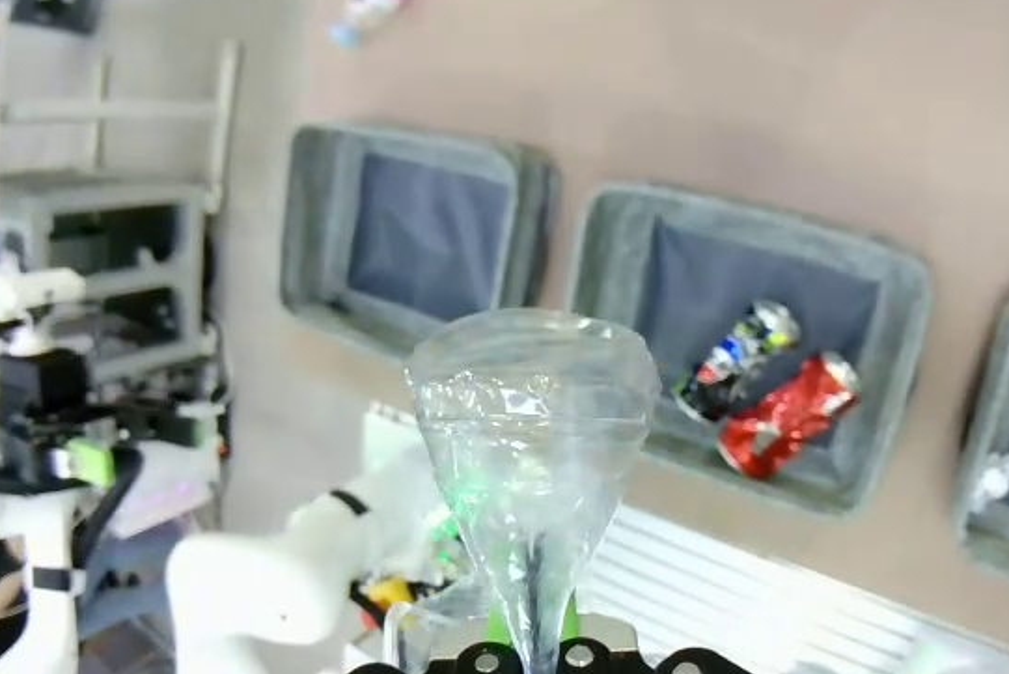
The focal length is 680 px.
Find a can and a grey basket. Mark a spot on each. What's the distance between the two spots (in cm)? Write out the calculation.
Can: at (707, 396), depth: about 56.4 cm
Grey basket: at (413, 232), depth: about 72.1 cm
Gap in the image plane: about 32.9 cm
Depth gap = 72.1 - 56.4 = 15.7 cm
Total distance = sqrt(gap in the image plane^2 + depth gap^2) = sqrt(32.9^2 + 15.7^2) = 36.5 cm
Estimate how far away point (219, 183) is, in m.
2.166
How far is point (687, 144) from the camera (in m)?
0.560
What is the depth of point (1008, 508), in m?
0.482
